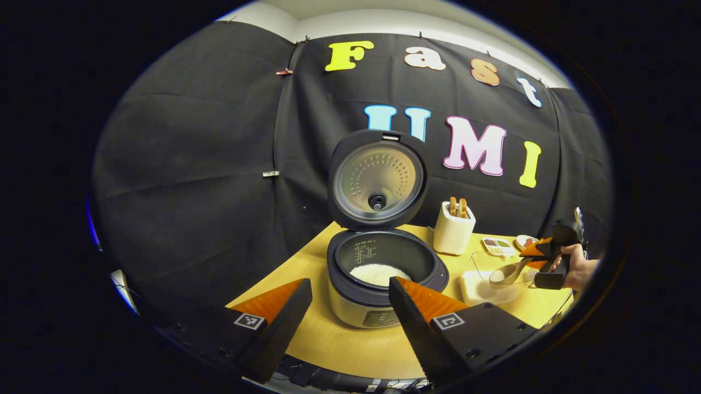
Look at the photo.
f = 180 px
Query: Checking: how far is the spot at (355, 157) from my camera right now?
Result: 34.1 centimeters
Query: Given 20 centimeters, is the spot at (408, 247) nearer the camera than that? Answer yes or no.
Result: no
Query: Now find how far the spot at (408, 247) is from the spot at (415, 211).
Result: 10.4 centimeters
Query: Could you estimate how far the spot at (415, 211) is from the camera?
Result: 42.0 centimeters
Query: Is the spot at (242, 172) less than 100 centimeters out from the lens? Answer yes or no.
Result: yes
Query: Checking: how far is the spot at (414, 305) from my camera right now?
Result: 8.8 centimeters
